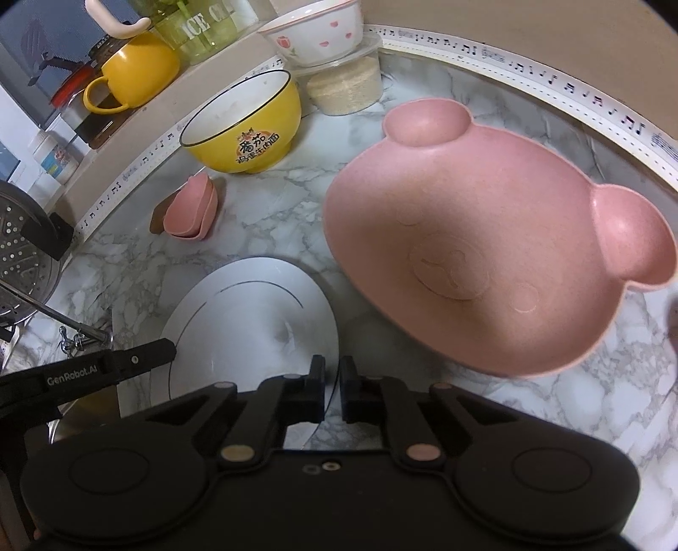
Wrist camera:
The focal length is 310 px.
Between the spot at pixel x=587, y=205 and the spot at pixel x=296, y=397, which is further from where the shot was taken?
The spot at pixel x=587, y=205
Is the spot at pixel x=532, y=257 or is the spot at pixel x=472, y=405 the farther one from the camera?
The spot at pixel x=532, y=257
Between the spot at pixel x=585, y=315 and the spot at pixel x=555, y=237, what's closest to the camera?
The spot at pixel x=585, y=315
